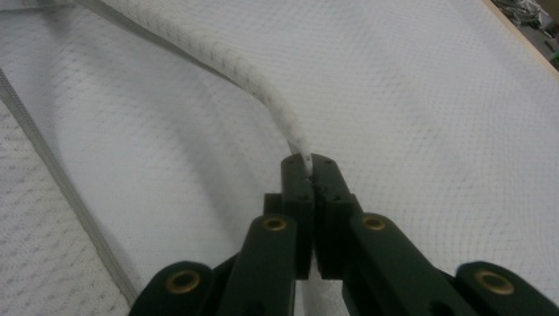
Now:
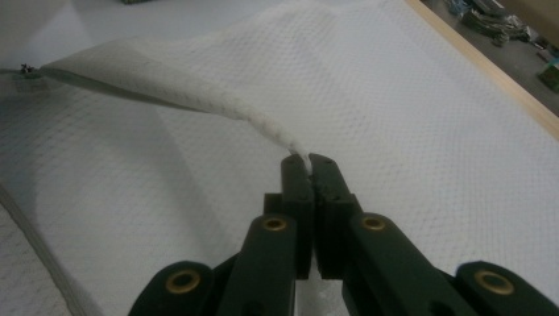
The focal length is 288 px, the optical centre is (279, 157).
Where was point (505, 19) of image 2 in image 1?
[519, 2]
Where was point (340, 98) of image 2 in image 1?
[377, 55]
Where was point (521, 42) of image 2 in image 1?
[531, 29]
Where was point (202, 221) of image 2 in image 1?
[234, 171]
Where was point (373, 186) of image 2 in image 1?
[409, 149]
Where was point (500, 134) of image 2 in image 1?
[534, 109]
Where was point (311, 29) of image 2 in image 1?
out of view
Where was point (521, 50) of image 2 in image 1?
[530, 37]
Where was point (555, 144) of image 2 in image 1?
out of view
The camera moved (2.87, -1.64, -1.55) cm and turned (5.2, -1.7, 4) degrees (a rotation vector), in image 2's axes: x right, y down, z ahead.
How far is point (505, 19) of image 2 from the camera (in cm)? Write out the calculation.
Match in image 1: (519, 2)
Lens distortion: small
Without the rotation = (519, 2) rotated by (-5.2, 1.7, -4) degrees = (512, 15)
Shift in x = 512 - 505 = 7 px, too small to triangulate
Estimated depth ≈ 180.1 cm
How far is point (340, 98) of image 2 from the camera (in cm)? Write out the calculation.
Match in image 1: (377, 55)
Lens distortion: small
Without the rotation = (377, 55) rotated by (-5.2, 1.7, -4) degrees = (377, 76)
Shift in x = 377 - 340 = 37 px
Pixels from centre = 377 - 279 = 98 px
Depth = (focal length · move right - pixels from centre · move ahead) / shift = (288 · 2.87 - 98 · (-1.55)) / 37 = (826.56 - (-151.9)) / 37 = 978.46 / 37 = 26.4 cm
